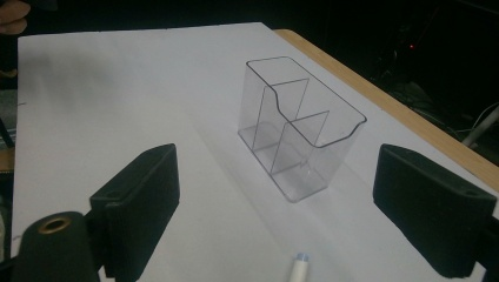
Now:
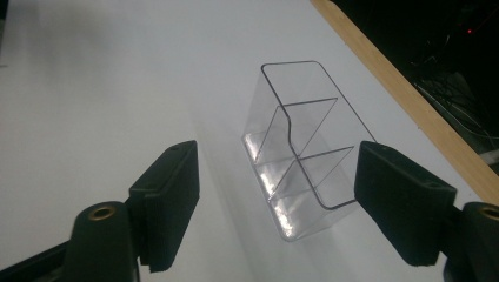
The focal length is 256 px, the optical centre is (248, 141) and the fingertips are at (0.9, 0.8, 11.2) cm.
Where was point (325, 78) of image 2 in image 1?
[297, 66]
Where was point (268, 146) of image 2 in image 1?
[260, 135]
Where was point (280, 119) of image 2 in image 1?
[268, 96]
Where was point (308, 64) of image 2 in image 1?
[282, 58]
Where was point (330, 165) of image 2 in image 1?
[318, 124]
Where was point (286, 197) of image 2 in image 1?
[284, 170]
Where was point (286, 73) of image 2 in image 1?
[267, 65]
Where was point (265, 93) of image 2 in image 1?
[252, 83]
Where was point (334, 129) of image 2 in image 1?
[313, 101]
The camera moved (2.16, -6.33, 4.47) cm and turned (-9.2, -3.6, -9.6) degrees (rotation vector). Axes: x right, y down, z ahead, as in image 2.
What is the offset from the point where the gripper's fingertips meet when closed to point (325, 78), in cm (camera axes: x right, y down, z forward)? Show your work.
Same point in image 1: (297, 66)
Lens distortion: small
Corrected for the turn = (297, 66) rotated by (9.2, 3.6, 9.6) degrees = (334, 29)
Shift in y = 29 − 78 = -49 px
Pixels from centre = 29 − 141 = -112 px
Depth = (focal length × move down − pixels from centre × move ahead) ÷ shift = (256 × (-6.33) − (-112) × 4.47) ÷ (-49) = (-1620.48 − (-500.64)) ÷ (-49) = -1119.84 ÷ (-49) = 22.9 cm
Right of the camera = (x − centre x) × depth ÷ focal length = (325 − 248) × 22.9 ÷ 256 = 6.9 cm
Down from the camera = (y − centre y) × depth ÷ focal length = (78 − 141) × 22.9 ÷ 256 = -5.6 cm
From the fingertips = (right, down, depth) − fingertips = (6.9, -5.6, 22.9) − (0.9, 0.8, 11.2) = (6.0, -6.4, 11.7) cm
If I closed now, would that point be between the fingertips? no
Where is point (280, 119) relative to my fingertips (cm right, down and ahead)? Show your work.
Same point in image 1: (268, 96)
Lens distortion: small
Corrected for the turn = (268, 96) rotated by (9.2, 3.6, 9.6) degrees = (297, 57)
Shift in y = 57 − 119 = -62 px
Pixels from centre = 57 − 141 = -84 px
Depth = (focal length × move down − pixels from centre × move ahead) ÷ shift = (256 × (-6.33) − (-84) × 4.47) ÷ (-62) = (-1620.48 − (-375.48)) ÷ (-62) = -1245 ÷ (-62) = 20.1 cm
Right of the camera = (x − centre x) × depth ÷ focal length = (280 − 248) × 20.1 ÷ 256 = 2.5 cm
Down from the camera = (y − centre y) × depth ÷ focal length = (119 − 141) × 20.1 ÷ 256 = -1.7 cm
From the fingertips = (right, down, depth) − fingertips = (2.5, -1.7, 20.1) − (0.9, 0.8, 11.2) = (1.6, -2.5, 8.9) cm
If I closed now, would that point be between the fingertips? no
